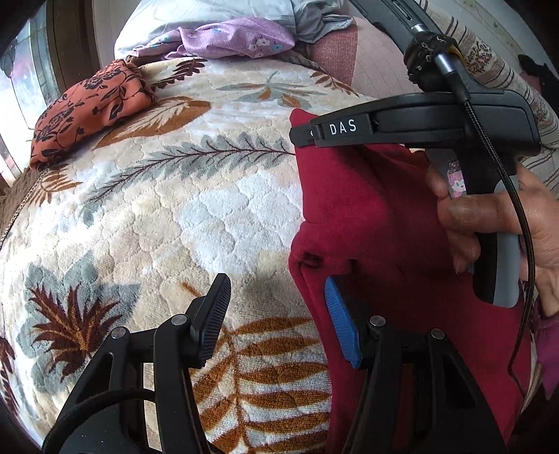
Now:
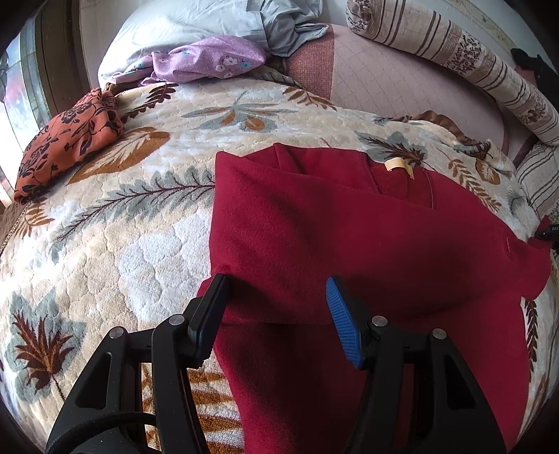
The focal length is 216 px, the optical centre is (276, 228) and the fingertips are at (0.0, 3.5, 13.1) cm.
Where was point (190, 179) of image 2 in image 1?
[244, 143]
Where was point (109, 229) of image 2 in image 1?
[161, 186]
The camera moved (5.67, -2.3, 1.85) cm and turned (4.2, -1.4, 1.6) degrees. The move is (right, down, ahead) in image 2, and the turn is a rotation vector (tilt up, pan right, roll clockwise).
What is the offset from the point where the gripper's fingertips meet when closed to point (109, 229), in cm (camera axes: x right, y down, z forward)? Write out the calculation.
Match in image 1: (161, 186)
Lens distortion: too large to triangulate
Depth ≈ 15.9 cm
Right of the camera ≈ -15.8 cm
Down from the camera ≈ 0.1 cm
Offset = (right, down, depth) - fingertips = (-15.8, 0.1, 15.9) - (0.0, 3.5, 13.1) = (-15.8, -3.4, 2.8) cm
Between the fingers? no
